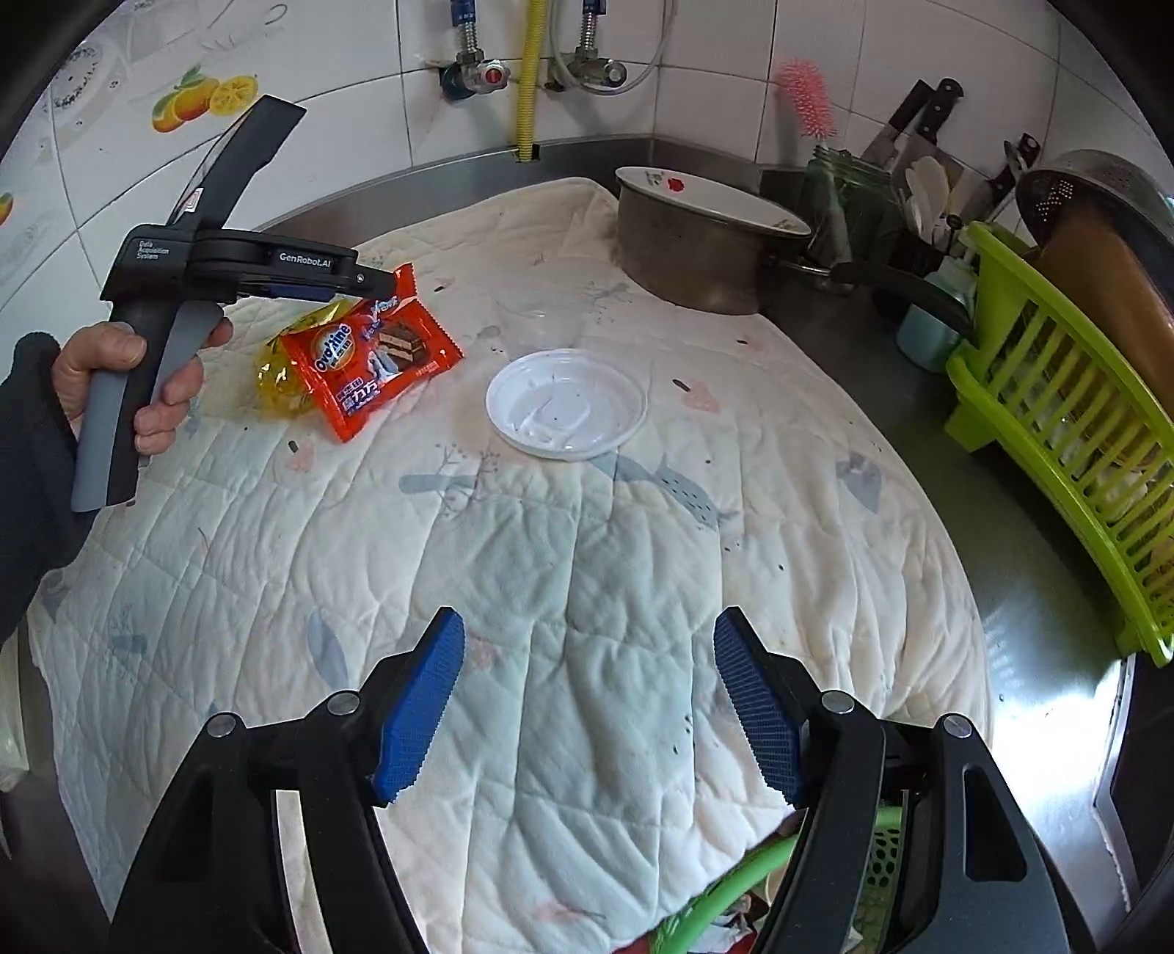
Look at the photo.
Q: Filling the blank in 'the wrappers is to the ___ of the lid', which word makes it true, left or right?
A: left
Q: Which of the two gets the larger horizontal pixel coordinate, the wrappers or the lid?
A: the lid
